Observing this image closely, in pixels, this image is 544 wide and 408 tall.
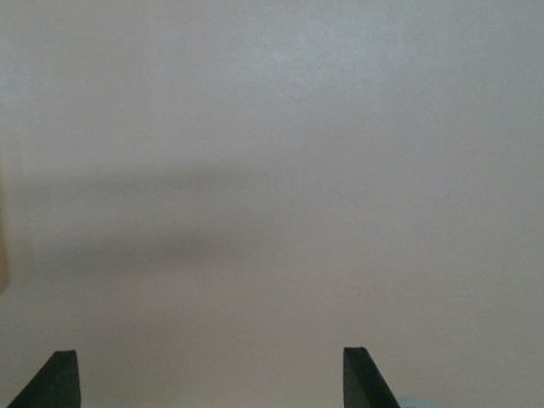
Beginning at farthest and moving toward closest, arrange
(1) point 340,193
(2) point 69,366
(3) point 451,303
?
(3) point 451,303
(1) point 340,193
(2) point 69,366

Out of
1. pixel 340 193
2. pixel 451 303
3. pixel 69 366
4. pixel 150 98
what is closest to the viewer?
pixel 69 366

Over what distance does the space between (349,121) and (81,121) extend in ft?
1.168

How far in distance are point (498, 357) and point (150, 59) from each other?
0.649m

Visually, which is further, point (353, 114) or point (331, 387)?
point (331, 387)

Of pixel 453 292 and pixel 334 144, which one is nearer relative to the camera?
pixel 334 144

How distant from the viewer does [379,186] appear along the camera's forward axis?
2.033ft

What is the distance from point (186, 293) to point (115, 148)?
22.8cm

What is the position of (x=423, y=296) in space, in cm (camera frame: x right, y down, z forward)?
(21.5, 13.2, 65.8)

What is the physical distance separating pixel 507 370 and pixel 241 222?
0.452 metres

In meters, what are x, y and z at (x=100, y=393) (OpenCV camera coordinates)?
(-0.262, 0.290, 0.674)

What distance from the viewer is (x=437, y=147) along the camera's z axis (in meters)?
0.611

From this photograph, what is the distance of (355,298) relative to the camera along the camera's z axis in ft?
2.149

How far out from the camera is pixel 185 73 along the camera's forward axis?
1.888 feet

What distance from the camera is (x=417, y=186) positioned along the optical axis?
62.2 cm

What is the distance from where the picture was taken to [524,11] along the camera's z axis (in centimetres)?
57.7

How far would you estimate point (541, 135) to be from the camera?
613 mm

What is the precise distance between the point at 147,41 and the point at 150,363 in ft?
1.509

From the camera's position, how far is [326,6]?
1.853 feet

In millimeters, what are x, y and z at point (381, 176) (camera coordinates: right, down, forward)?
(147, -38, 617)

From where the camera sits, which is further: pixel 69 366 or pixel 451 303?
pixel 451 303

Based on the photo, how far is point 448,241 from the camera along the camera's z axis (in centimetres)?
64.1

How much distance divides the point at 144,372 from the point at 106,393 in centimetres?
7.1
